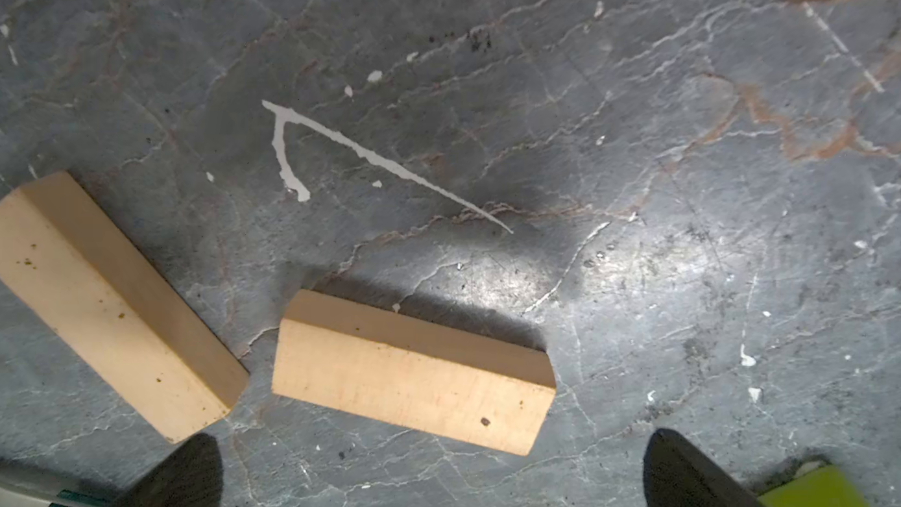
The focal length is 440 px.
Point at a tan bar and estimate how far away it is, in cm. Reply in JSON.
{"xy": [412, 373], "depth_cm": 11.8}
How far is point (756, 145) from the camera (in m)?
0.105
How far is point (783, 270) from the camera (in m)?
0.117
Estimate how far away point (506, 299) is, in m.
0.124
